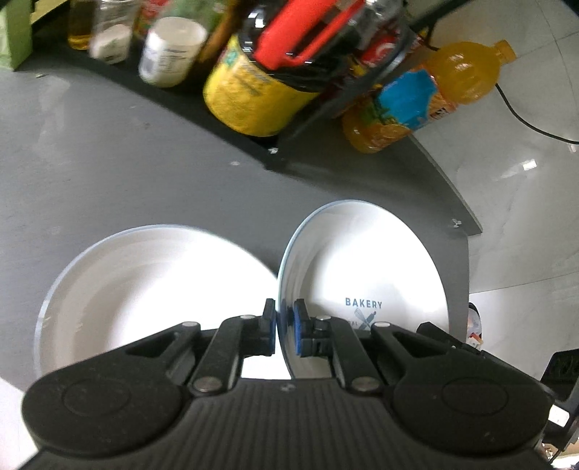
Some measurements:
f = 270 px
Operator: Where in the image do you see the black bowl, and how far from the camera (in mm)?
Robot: No black bowl in view, so I can't say.
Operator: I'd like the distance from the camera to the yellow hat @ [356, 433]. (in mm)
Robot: No yellow hat in view, so I can't say.
